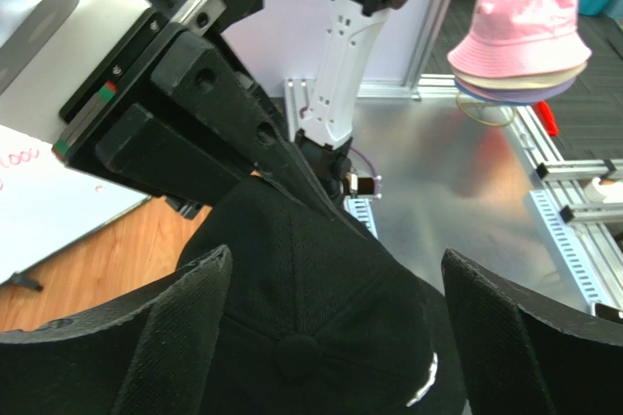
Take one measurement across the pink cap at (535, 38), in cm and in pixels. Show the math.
True size ≈ 21.4 cm
Opposite edges: (464, 38), (580, 38)
Apparent size = 580 - 464 = 116 px
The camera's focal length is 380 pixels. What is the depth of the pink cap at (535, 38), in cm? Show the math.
Depth = focal length × true size / apparent size = 380 × 21.4 / 116 = 70.1 cm
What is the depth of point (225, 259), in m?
0.142
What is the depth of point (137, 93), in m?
0.122
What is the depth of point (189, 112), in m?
0.134
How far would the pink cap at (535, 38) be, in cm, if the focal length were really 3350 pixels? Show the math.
Depth = focal length × true size / apparent size = 3350 × 21.4 / 116 = 618.0 cm
